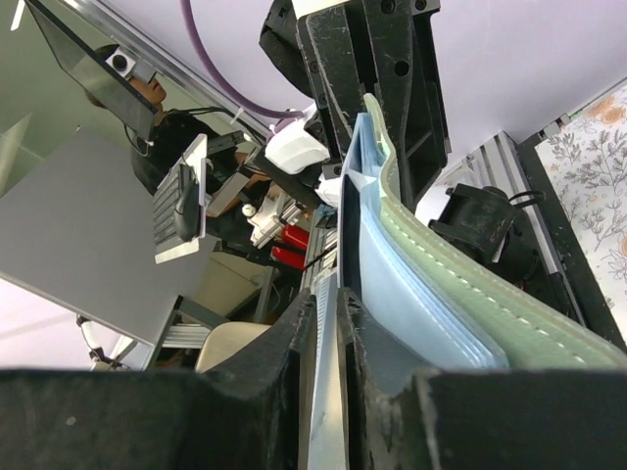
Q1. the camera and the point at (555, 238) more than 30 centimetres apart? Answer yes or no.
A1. Yes.

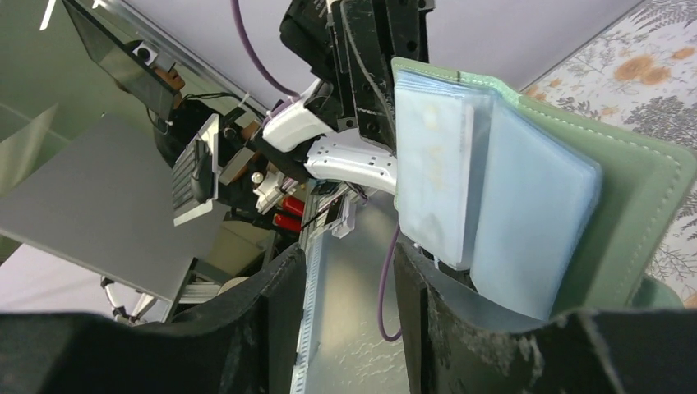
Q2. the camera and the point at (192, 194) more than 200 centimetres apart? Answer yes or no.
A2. No.

